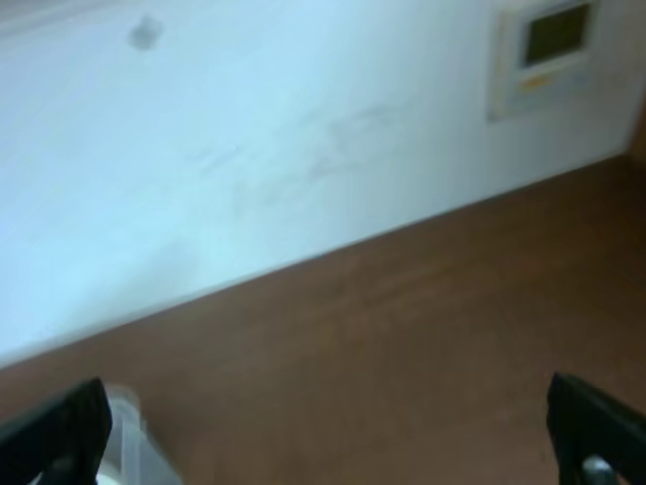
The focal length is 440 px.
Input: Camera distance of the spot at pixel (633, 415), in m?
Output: Roughly 0.072 metres
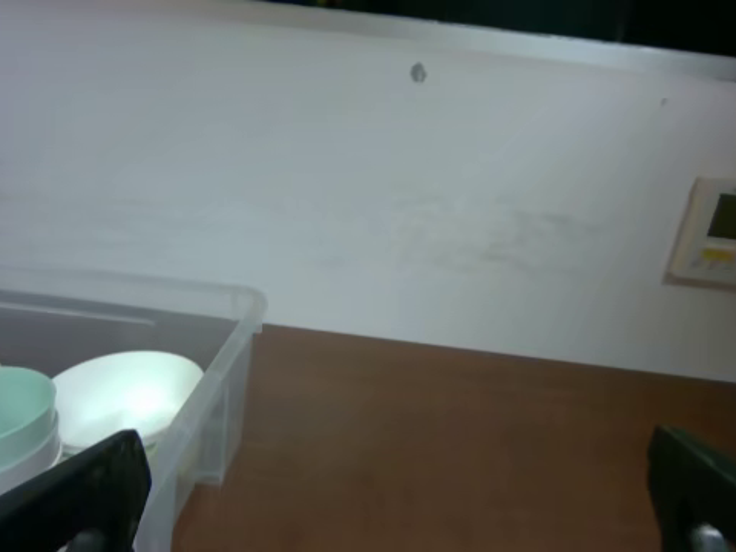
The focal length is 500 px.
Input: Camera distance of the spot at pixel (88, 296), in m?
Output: Roughly 0.430 metres
